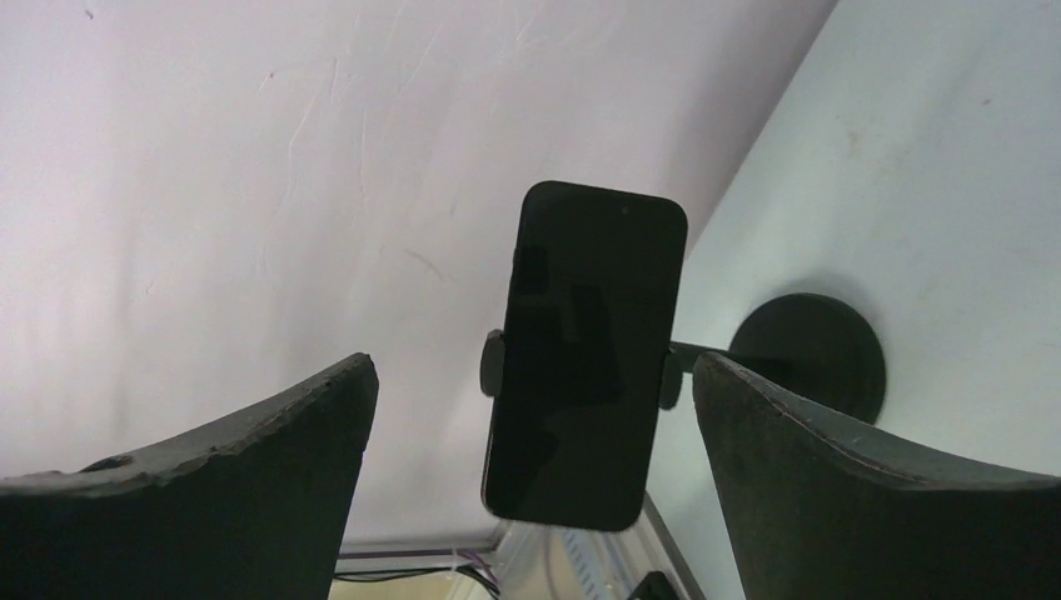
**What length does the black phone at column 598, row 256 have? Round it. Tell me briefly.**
The longest side of the black phone at column 598, row 256 is approximately 15 centimetres.

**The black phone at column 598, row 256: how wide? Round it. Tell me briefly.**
The black phone at column 598, row 256 measures 7 centimetres across.

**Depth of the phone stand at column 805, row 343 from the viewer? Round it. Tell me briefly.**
Looking through the camera, the phone stand at column 805, row 343 is about 35 centimetres away.

